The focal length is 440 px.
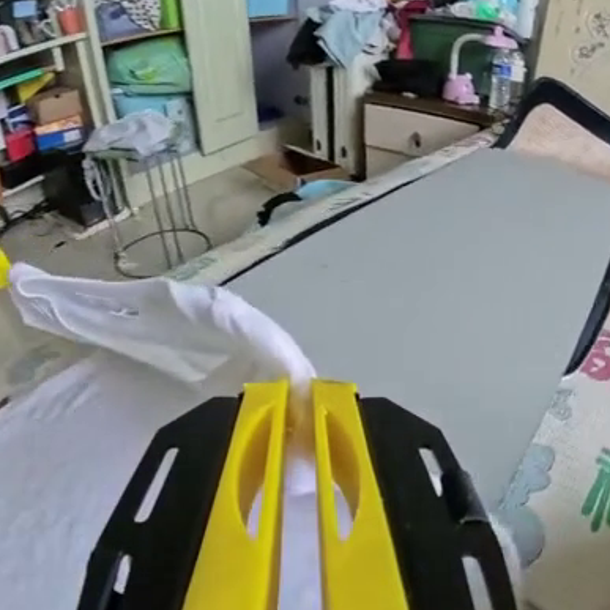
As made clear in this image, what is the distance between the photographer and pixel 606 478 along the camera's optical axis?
0.38 m

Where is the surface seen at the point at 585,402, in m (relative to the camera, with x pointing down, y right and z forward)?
(0.104, 0.338, 0.462)

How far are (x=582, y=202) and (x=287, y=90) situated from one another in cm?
239.1

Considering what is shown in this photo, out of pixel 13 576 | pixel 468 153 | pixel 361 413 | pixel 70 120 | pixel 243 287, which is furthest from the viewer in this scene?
pixel 70 120

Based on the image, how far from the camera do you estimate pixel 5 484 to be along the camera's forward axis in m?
0.37

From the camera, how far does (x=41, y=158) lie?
209.7 centimetres

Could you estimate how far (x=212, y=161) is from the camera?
253.1 centimetres

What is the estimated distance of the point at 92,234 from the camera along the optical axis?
6.785 feet

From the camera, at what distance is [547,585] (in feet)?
0.96

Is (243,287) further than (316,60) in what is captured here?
No

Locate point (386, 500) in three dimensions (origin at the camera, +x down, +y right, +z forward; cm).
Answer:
(3.7, 1.6, 7.7)

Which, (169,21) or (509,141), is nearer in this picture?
(509,141)

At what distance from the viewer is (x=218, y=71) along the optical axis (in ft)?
7.51

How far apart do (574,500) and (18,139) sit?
2626 millimetres

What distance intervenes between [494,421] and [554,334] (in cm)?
19.9

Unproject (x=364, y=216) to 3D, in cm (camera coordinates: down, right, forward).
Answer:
(-17.1, 11.4, 84.9)

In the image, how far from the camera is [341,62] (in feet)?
6.08

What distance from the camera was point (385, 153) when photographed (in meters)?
1.92

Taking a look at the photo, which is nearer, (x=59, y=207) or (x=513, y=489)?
(x=513, y=489)

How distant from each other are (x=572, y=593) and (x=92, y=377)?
1.833 ft

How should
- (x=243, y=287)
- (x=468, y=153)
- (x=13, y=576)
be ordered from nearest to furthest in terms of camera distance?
(x=13, y=576), (x=243, y=287), (x=468, y=153)

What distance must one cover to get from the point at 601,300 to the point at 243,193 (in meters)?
2.00

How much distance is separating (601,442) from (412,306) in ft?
0.97
